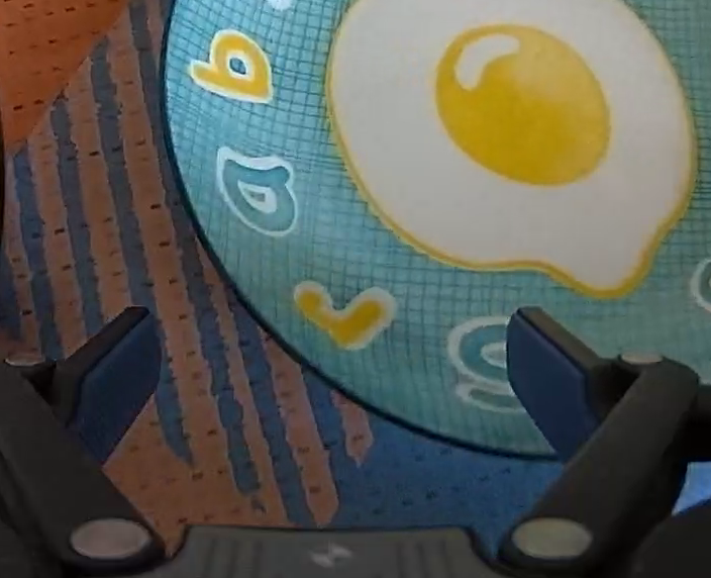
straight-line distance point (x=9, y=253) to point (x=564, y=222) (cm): 15.3
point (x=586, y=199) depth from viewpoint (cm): 20.5
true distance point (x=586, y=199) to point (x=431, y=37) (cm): 6.6
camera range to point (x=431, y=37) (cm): 21.3
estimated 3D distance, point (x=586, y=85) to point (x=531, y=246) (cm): 5.6
